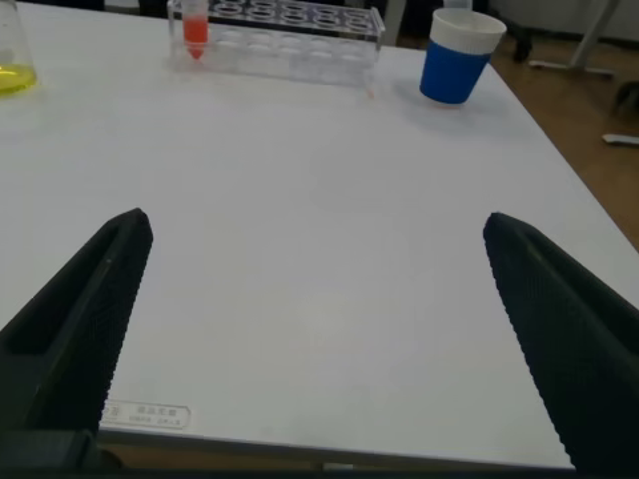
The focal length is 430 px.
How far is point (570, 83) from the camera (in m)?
2.576
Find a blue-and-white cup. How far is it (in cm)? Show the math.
Position in the image: (467, 32)
Edges: (427, 49), (486, 62)
Apparent size = √((486 − 427)² + (62 − 49)²) = 60 px
Actual size ≈ 6.4 cm
Depth = focal length × actual size ÷ apparent size = 430 × 6.4 ÷ 60 = 45.9 cm
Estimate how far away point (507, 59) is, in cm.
275.6
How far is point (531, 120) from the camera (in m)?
0.508
